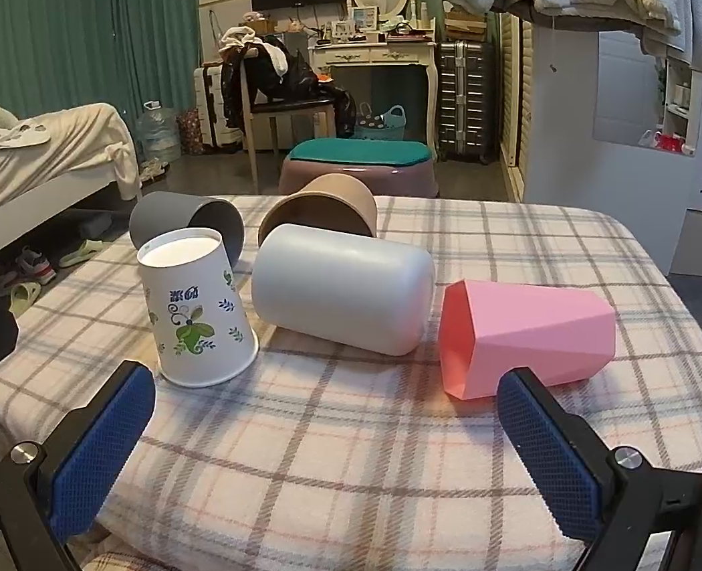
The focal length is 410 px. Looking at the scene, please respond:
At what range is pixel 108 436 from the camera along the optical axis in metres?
0.078

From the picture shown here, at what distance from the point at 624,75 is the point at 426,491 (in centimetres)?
327.6

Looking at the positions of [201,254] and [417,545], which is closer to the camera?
[417,545]

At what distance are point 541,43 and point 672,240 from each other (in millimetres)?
813

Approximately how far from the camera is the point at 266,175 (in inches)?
88.42

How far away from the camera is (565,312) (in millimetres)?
202

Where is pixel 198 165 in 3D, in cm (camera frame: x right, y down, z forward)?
(-102.6, -80.2, 256.6)

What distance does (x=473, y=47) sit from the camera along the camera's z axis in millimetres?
1920

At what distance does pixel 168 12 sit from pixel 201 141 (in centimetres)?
129.2

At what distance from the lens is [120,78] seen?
3031mm

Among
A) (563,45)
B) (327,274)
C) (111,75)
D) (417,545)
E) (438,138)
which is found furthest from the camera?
(111,75)

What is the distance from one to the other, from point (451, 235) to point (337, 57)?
7.233 feet

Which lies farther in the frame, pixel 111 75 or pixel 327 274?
pixel 111 75

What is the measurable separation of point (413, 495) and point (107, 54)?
4048 millimetres

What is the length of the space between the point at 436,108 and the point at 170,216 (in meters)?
2.205

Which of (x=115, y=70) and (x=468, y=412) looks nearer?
(x=468, y=412)

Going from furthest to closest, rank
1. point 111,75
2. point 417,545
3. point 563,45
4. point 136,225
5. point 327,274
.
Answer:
point 111,75, point 563,45, point 136,225, point 327,274, point 417,545

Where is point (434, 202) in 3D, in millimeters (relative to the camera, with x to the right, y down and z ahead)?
(99, -96, 471)

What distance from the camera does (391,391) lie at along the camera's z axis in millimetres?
237

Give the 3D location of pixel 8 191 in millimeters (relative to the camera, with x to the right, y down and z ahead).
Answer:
(-1197, -298, 1046)

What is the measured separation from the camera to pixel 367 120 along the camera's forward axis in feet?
6.556

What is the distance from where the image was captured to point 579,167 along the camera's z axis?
1.091 m

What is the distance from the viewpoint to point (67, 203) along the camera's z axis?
1.337m
